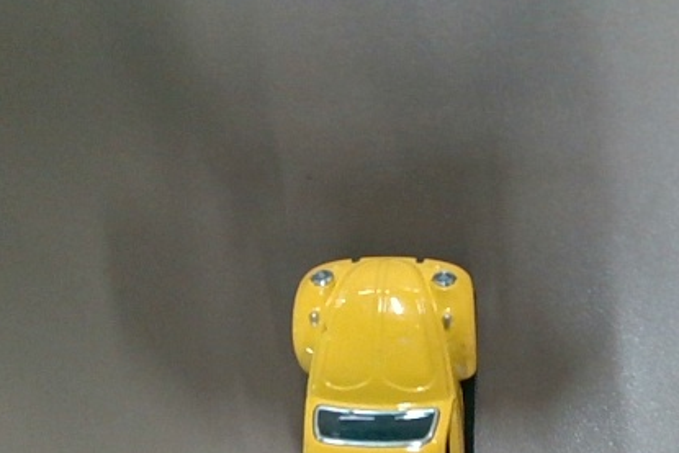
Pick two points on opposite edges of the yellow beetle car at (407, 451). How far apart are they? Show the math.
Real size ≈ 3.9 cm
Endpoints: (305, 451), (465, 451)
Size in pixels = 465 − 305 = 160 px
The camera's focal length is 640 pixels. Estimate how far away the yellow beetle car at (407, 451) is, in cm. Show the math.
Depth = focal length × real size / size in pixels = 640 × 3.9 / 160 = 15.6 cm
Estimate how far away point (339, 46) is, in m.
0.164
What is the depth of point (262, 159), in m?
0.170
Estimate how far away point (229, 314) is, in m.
0.176
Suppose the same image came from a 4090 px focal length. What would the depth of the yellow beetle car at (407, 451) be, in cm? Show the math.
Depth = focal length × real size / size in pixels = 4090 × 3.9 / 160 = 99.7 cm
